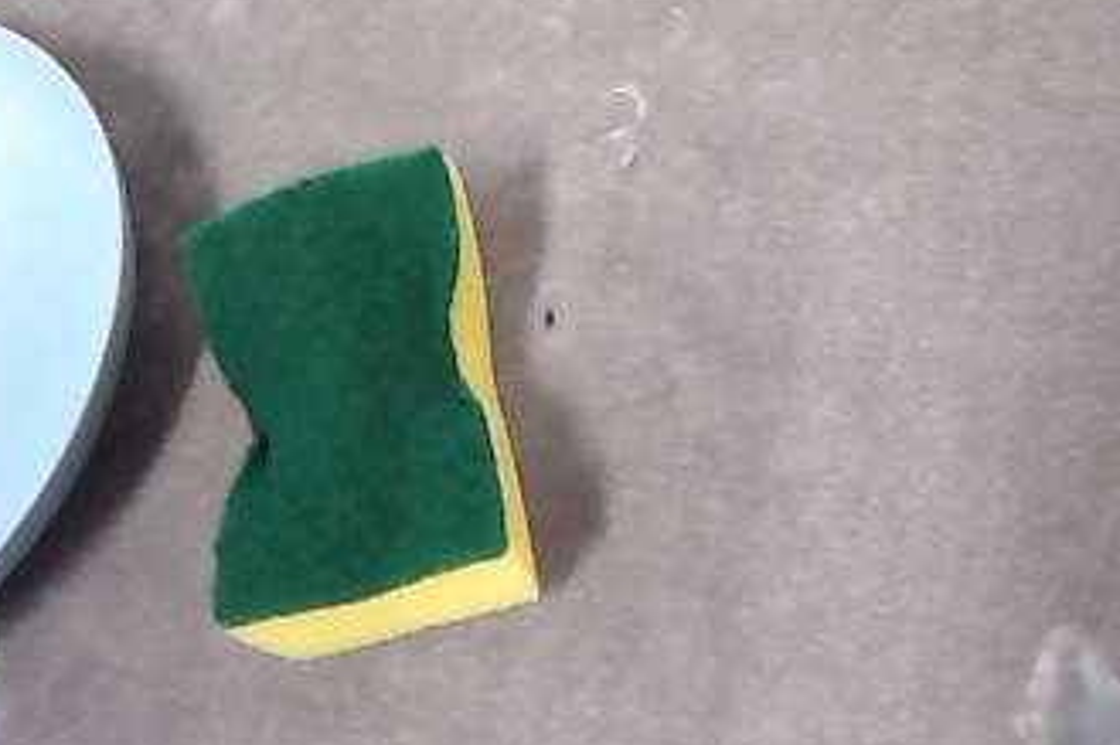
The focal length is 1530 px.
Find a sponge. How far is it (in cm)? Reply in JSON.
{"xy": [372, 528], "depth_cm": 31.2}
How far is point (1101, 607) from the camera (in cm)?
28.7
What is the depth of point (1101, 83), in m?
0.32
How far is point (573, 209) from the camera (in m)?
0.36
